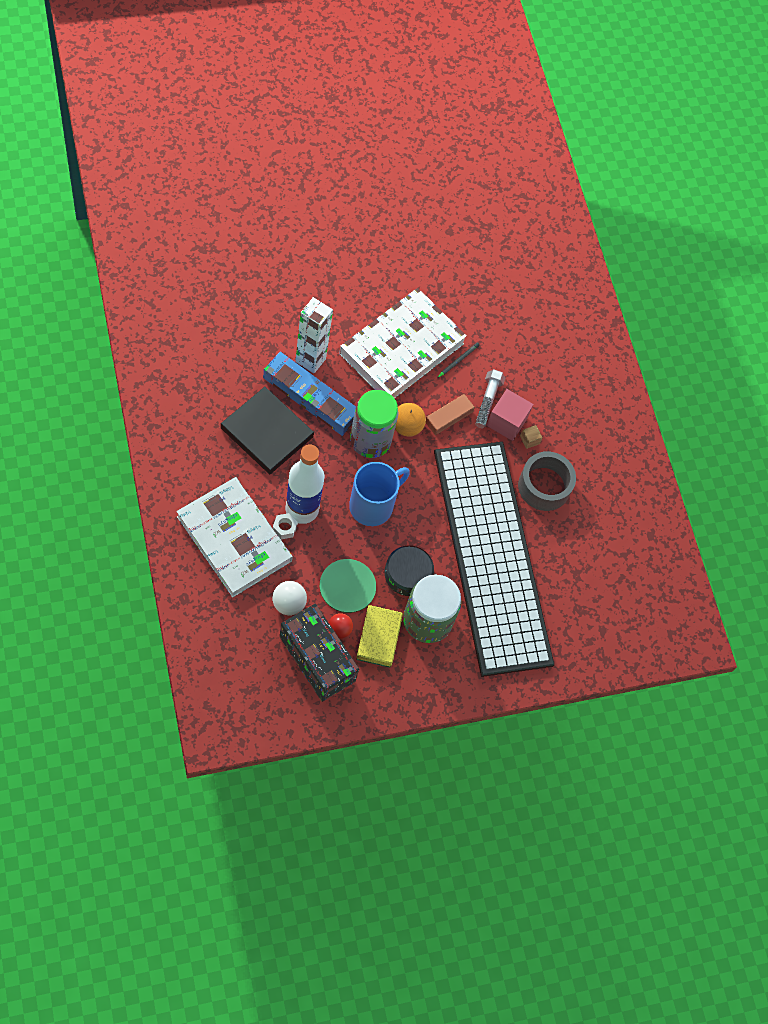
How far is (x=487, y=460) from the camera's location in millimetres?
2715

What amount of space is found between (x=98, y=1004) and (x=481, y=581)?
124.6 cm

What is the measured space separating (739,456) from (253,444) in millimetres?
1537

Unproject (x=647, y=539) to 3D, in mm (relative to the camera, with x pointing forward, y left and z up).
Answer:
(2705, -479, -50)

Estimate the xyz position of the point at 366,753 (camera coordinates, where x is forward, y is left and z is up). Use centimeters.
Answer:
(332.1, 3.9, -53.9)

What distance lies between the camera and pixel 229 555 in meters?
2.580

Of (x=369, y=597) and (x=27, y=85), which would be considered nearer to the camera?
(x=369, y=597)

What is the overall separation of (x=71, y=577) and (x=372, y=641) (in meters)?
1.113

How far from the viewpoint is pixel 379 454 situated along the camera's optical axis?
269.8 centimetres

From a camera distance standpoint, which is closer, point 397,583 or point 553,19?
point 397,583

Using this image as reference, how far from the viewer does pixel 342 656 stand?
2478mm

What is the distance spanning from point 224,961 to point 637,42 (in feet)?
8.974

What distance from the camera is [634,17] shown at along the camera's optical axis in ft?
13.941

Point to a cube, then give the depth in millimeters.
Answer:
(531, 436), 2731 millimeters

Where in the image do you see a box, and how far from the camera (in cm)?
(310, 393), 271.0 cm

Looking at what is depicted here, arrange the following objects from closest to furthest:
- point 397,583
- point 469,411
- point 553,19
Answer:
1. point 397,583
2. point 469,411
3. point 553,19

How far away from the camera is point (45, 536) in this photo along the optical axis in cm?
344.2

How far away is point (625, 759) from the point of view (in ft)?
11.085

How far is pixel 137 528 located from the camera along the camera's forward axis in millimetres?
3474
